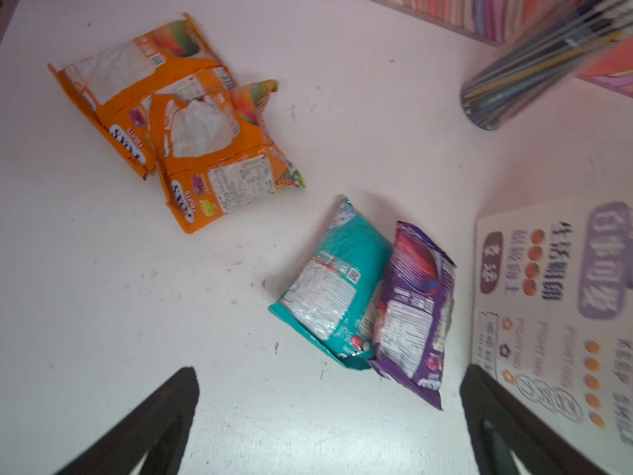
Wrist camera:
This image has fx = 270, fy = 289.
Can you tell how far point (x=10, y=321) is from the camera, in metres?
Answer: Roughly 0.247 m.
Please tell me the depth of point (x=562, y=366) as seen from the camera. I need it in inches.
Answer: Roughly 8.3 in.
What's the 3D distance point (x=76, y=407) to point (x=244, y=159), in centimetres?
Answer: Roughly 25.5 cm.
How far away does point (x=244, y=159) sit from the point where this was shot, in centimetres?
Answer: Roughly 25.3 cm.
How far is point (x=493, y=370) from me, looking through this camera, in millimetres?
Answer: Roughly 275 mm.
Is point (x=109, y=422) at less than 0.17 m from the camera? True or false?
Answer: False.
